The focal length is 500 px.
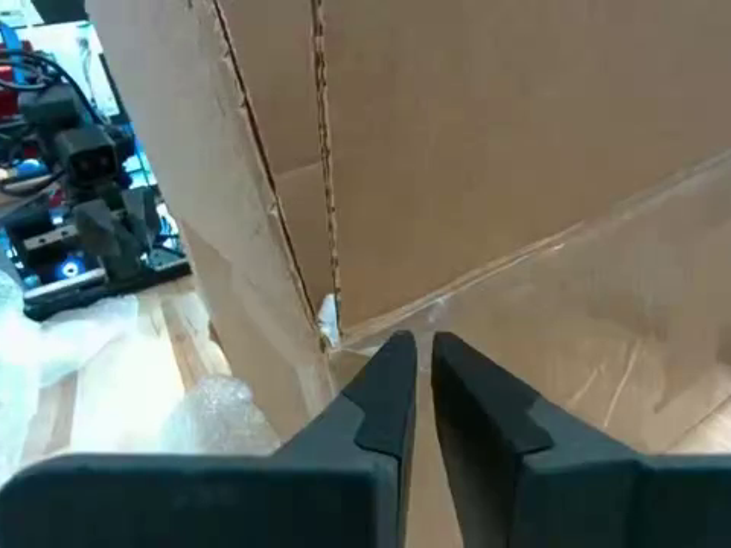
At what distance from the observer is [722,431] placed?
28.9cm

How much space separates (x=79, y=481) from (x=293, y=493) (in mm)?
15

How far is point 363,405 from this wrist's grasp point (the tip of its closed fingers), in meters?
0.04

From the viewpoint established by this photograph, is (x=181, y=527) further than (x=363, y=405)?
No

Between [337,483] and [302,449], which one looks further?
[302,449]

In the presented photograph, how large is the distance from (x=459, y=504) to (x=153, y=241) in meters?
0.53

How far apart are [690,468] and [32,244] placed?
1.976ft

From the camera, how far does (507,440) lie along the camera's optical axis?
0.06 meters

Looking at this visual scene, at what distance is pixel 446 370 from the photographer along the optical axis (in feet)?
0.29

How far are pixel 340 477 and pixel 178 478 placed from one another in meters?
0.01

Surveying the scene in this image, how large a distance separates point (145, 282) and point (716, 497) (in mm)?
622

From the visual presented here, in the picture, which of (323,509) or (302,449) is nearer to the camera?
(323,509)

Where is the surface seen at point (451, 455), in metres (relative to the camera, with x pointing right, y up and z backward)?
(0.015, -0.032, -0.086)

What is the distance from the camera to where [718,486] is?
0.04 metres

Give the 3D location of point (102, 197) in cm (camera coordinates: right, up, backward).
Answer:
(-27.9, 8.2, -53.7)

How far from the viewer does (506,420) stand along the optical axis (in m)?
0.07

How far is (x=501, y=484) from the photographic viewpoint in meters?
0.06

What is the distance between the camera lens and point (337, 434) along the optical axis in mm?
62

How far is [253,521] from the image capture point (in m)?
0.04

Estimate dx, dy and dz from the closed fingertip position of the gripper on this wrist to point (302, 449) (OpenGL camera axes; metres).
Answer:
(-0.024, -0.002, 0.050)

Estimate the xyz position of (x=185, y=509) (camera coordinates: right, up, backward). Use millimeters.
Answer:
(-13, -17, -36)

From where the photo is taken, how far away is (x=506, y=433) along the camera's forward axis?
0.06 metres

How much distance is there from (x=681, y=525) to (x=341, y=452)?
35 millimetres
